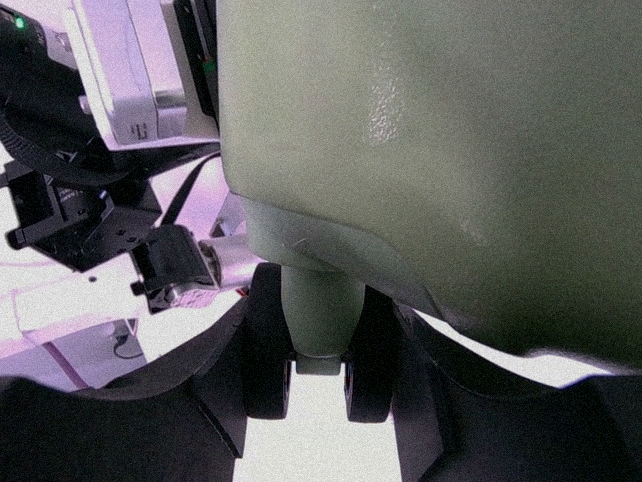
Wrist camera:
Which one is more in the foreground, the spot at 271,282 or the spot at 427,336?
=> the spot at 427,336
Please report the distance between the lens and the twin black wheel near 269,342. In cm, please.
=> about 11.4 cm
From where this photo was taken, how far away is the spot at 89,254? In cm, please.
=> about 26.4 cm
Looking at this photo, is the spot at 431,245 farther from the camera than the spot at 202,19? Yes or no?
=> no
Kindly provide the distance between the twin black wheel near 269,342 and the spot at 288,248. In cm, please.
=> about 3.4 cm
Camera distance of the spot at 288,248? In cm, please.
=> about 9.5 cm
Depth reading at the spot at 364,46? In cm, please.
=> about 6.1 cm
